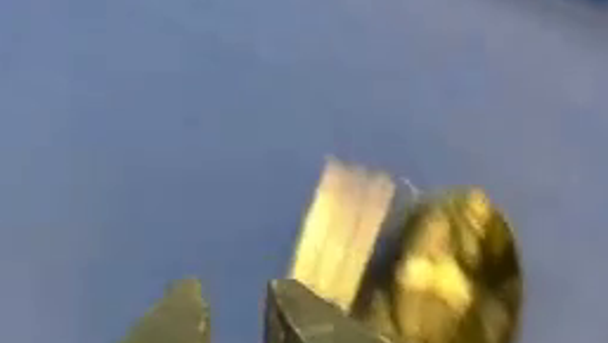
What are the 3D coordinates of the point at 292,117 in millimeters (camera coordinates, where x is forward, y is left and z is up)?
(271, 5, 19)

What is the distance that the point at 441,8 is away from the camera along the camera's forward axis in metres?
0.276

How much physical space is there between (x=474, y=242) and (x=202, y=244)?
8.8 centimetres

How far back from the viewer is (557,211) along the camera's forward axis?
263mm

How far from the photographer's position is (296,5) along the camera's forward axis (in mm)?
278

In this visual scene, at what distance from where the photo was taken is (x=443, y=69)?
27.2 cm

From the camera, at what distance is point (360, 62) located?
10.77 inches

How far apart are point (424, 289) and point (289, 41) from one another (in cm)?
10.0

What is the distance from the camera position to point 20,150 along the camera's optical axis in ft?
0.883

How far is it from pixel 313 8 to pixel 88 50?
83 millimetres

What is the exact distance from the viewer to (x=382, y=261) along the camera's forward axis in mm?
256

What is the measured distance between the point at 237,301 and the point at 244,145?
54mm

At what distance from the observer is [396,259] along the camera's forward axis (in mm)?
252

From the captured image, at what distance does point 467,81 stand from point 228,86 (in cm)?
8.1

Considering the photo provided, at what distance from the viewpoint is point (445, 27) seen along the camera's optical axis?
10.80 inches

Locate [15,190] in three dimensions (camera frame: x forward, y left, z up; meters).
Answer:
(0.266, 0.105, -0.007)

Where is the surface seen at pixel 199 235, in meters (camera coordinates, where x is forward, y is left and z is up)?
(0.263, 0.036, -0.022)

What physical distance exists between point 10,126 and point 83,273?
62 millimetres
